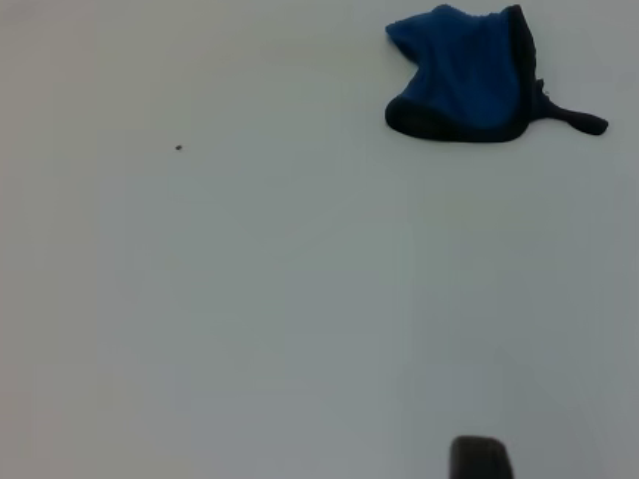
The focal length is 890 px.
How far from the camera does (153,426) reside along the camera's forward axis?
0.51 m

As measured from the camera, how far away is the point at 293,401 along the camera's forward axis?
20.02 inches

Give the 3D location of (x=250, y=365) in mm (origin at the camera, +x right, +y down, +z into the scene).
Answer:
(-40, 73, 522)

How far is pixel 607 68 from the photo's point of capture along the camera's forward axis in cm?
62.8

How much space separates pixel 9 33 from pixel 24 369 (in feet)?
0.89

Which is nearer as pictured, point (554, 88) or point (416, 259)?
point (416, 259)

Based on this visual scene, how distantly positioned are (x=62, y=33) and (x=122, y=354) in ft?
0.87

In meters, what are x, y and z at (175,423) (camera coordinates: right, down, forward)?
(-0.080, 0.104, 0.506)

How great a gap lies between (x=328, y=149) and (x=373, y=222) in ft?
0.22

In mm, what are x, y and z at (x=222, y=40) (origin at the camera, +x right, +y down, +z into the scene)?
(-70, -144, 657)

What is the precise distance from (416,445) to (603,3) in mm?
372

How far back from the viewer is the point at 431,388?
508 mm

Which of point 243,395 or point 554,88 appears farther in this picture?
point 554,88

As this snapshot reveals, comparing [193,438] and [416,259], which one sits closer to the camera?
[193,438]

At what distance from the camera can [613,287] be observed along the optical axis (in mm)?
536

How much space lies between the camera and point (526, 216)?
56.6 centimetres

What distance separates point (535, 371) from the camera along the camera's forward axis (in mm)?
510

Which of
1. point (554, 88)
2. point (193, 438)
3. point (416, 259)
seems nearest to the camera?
point (193, 438)

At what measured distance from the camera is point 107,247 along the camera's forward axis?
56.9 centimetres

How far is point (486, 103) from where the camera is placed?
59.8 centimetres

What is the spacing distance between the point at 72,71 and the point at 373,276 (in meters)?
0.27

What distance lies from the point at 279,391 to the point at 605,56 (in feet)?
1.11

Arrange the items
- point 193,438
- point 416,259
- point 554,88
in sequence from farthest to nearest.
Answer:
point 554,88
point 416,259
point 193,438
